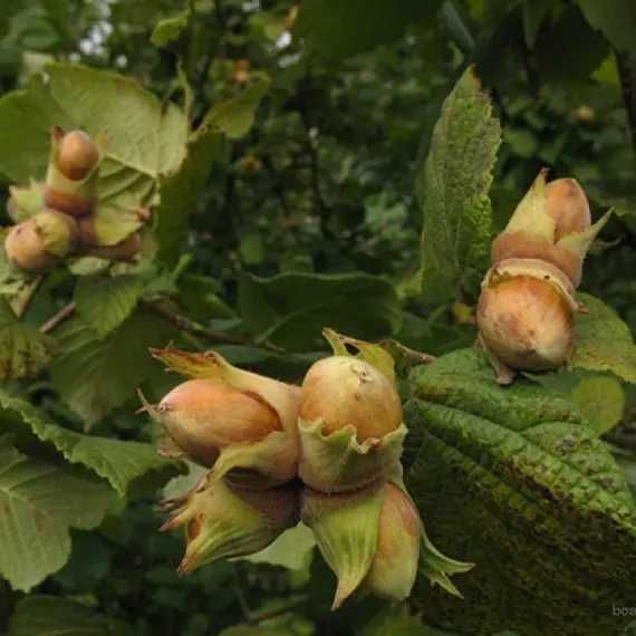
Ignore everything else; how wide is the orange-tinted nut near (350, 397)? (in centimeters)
1.8cm
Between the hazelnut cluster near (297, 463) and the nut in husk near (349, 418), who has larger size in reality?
The hazelnut cluster
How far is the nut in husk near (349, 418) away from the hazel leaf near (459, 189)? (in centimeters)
7.3cm
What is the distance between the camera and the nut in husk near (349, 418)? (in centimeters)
29.2cm
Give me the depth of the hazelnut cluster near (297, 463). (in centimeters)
29.9cm
